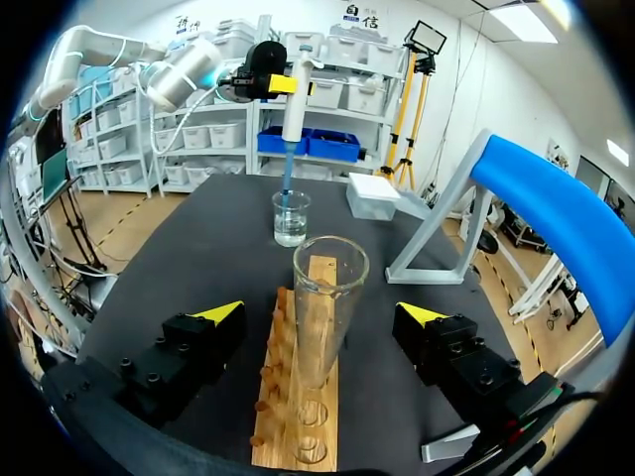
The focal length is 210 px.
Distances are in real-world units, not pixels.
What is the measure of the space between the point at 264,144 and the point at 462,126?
7.478ft

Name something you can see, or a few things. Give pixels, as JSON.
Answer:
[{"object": "clear glass test tube", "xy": [326, 297]}]

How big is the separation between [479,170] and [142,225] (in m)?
2.30

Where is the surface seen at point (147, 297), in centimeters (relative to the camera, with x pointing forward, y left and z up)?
(22.7, 26.8, -10.1)

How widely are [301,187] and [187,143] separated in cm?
175.6

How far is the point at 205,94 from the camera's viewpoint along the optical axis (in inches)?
11.66

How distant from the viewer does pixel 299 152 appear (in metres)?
1.62

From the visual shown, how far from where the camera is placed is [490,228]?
1.63m

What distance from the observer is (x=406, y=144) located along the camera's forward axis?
203.5 cm

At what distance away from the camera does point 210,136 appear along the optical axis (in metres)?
1.57

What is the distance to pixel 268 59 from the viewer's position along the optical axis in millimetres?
252

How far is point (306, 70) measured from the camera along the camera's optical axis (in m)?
0.21

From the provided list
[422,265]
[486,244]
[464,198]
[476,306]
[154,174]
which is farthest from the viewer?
[464,198]

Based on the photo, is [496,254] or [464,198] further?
[464,198]

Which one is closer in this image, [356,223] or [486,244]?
[356,223]

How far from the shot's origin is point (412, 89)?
1.68 m

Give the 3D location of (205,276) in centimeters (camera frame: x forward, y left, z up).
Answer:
(28.7, 18.1, -7.0)

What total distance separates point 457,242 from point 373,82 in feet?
5.69
